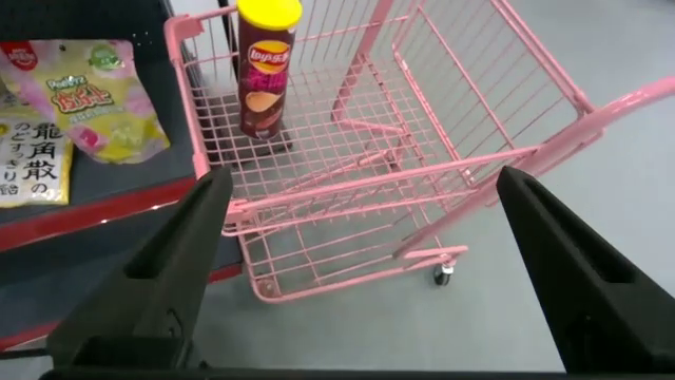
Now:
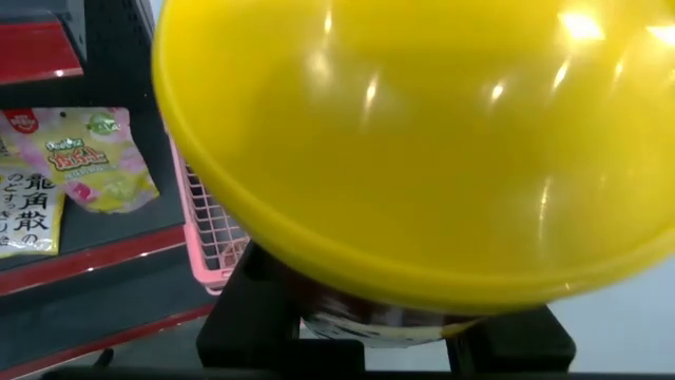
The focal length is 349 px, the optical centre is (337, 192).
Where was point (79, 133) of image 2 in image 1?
[81, 69]
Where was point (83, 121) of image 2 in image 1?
[85, 56]
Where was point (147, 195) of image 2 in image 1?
[157, 145]
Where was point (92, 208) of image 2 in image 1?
[101, 157]
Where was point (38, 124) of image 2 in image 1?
[37, 59]
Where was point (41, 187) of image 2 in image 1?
[49, 136]
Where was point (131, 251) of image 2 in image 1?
[144, 203]
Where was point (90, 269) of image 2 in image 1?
[103, 221]
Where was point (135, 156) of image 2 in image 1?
[142, 97]
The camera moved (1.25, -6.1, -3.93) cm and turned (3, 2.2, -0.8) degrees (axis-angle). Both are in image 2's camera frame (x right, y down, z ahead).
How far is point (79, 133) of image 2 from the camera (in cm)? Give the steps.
Same point in image 1: (81, 69)
Lens distortion: small
Without the rotation = (81, 69) rotated by (-3, -2.2, 0.8) degrees = (66, 82)
Disparity in y = 82 - 133 = -51 px
Pixels from centre = 82 - 192 = -110 px
Depth = (focal length * move down - pixels from centre * move ahead) / disparity = (349 * (-6.1) - (-110) * (-3.93)) / (-51) = (-2128.9 - 432.3) / (-51) = -2561.2 / (-51) = 50.2 cm
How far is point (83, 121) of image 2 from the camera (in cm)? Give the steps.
Same point in image 1: (85, 56)
Lens distortion: small
Without the rotation = (85, 56) rotated by (-3, -2.2, 0.8) degrees = (71, 69)
Disparity in y = 69 - 121 = -52 px
Pixels from centre = 69 - 192 = -123 px
Depth = (focal length * move down - pixels from centre * move ahead) / disparity = (349 * (-6.1) - (-123) * (-3.93)) / (-52) = (-2128.9 - 483.39) / (-52) = -2612.29 / (-52) = 50.2 cm
